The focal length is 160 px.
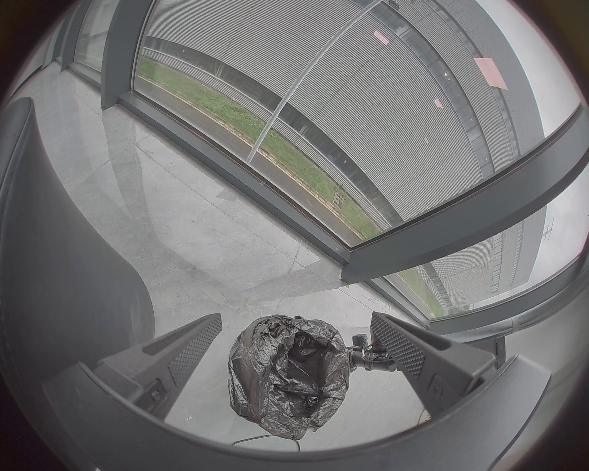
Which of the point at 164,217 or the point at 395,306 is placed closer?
the point at 164,217

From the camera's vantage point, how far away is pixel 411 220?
52.8 centimetres

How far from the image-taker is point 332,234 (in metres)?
0.717

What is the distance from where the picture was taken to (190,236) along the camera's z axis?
16.08 inches

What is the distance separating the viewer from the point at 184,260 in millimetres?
375

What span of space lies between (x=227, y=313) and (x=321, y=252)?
17.63 inches

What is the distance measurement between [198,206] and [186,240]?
0.121 m

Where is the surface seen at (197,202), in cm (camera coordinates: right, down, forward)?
(-31.3, -11.0, 45.5)

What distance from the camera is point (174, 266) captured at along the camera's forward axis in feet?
1.158

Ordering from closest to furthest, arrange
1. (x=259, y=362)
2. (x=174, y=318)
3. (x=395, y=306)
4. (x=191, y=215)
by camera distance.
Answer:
(x=259, y=362) < (x=174, y=318) < (x=191, y=215) < (x=395, y=306)

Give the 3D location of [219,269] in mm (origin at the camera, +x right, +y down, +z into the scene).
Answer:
(-214, 95, 421)

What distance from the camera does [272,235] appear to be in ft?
1.891

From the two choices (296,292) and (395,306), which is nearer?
(296,292)

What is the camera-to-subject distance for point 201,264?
0.398 m

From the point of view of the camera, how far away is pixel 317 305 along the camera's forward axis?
0.568 metres

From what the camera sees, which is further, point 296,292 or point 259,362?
point 296,292

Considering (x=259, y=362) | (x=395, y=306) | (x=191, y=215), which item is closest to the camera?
(x=259, y=362)

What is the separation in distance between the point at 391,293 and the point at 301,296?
2.220 feet

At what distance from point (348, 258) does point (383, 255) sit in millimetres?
178

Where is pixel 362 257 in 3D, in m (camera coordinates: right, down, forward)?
(0.303, 0.094, 0.670)

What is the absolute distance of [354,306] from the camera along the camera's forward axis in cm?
68.5

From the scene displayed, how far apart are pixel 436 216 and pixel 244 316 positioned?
72.4cm
